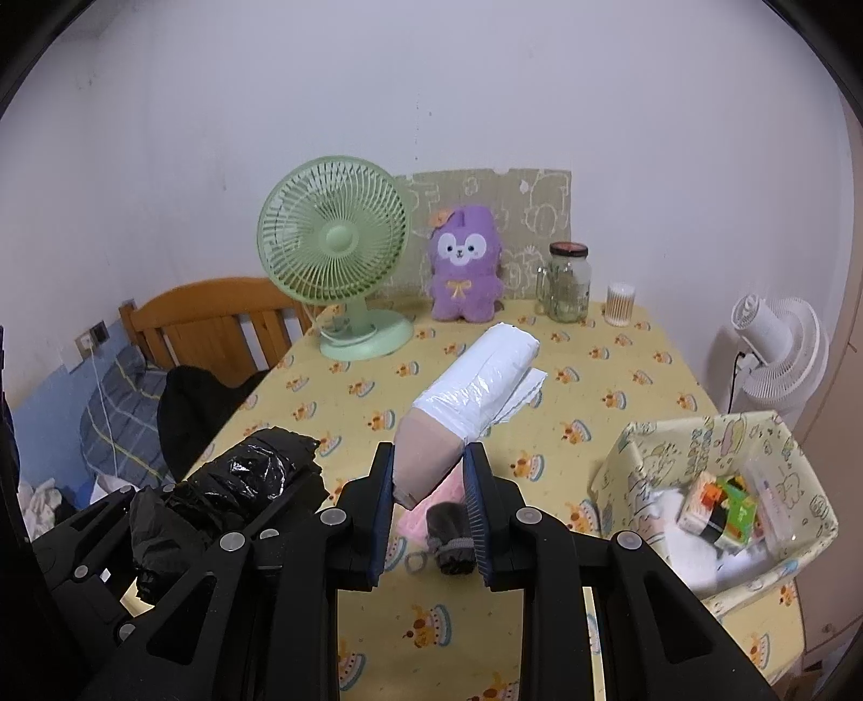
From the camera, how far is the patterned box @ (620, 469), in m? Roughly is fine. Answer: 0.21 m.
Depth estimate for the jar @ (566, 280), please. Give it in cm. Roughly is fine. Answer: 54 cm.
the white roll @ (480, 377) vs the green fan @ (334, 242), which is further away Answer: The green fan.
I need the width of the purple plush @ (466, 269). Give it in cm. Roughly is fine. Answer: 13 cm.
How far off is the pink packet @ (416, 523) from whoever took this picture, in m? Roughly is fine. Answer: 0.28 m.
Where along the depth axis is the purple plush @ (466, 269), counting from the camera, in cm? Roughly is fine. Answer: 57 cm.
